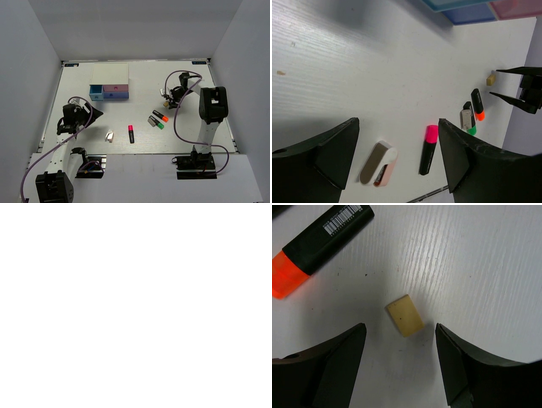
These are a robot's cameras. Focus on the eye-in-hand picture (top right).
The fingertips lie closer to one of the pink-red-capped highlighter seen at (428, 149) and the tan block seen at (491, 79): the pink-red-capped highlighter.
